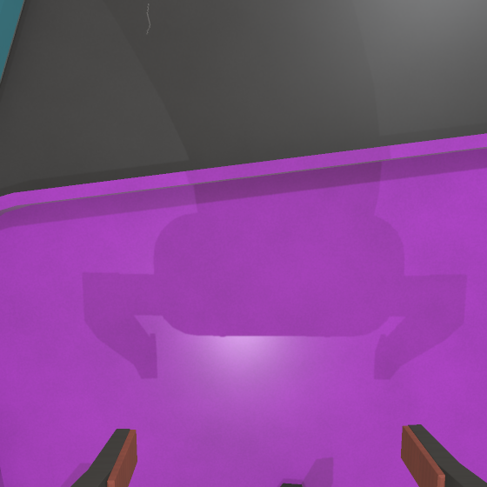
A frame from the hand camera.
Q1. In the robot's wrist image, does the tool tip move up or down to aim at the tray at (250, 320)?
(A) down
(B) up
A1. (B) up

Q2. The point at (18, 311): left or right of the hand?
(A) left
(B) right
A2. (A) left

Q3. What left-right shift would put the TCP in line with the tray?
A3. 0.5 centimetres left

